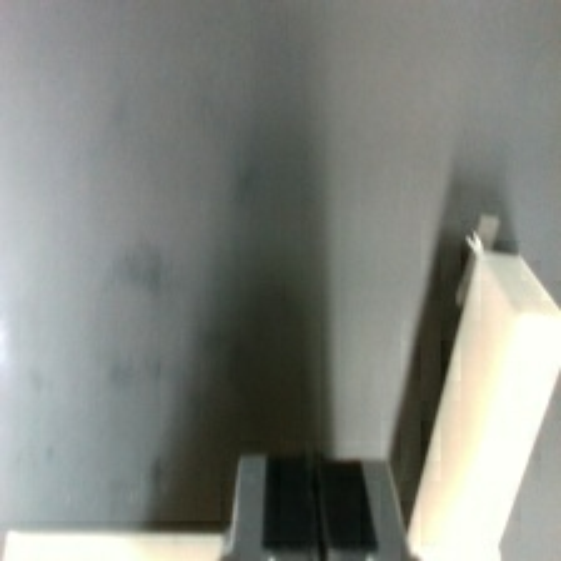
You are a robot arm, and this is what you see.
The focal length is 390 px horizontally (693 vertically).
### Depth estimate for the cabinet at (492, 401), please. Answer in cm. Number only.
15.3

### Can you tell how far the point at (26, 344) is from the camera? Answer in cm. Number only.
15.4

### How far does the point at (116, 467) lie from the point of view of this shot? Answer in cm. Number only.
17.7

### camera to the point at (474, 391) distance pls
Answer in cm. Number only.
16.3

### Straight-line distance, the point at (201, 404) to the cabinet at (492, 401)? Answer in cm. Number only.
11.7

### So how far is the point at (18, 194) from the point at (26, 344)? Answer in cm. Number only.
3.6

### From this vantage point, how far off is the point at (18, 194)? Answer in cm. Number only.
13.7

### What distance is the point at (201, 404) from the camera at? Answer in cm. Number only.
17.2

